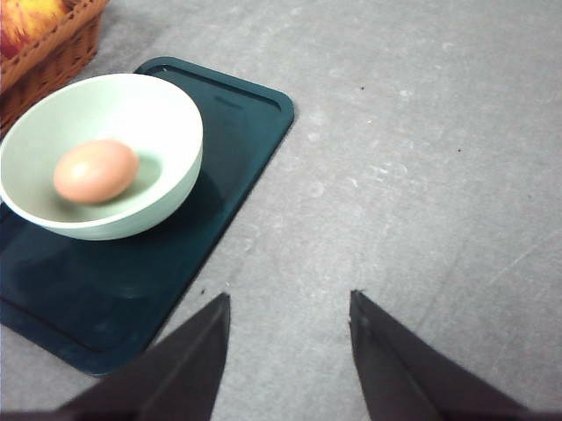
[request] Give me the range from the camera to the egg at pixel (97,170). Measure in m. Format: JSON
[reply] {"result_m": 0.269}
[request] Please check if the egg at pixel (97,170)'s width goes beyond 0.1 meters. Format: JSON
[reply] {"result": false}
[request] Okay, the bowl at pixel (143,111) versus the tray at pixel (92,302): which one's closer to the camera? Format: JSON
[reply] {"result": "tray"}
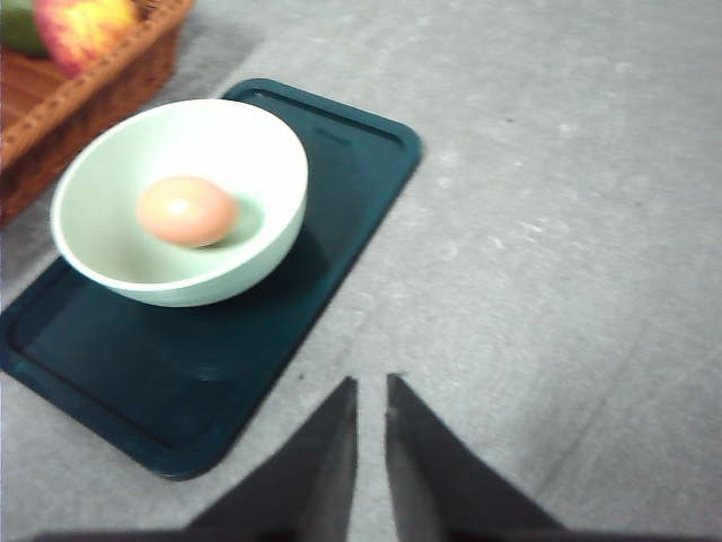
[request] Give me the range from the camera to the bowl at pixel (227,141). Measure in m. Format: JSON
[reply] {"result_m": 0.315}
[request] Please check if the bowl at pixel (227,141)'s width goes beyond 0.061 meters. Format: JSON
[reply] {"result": true}
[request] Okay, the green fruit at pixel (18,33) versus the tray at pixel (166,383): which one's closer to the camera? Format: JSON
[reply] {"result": "tray"}
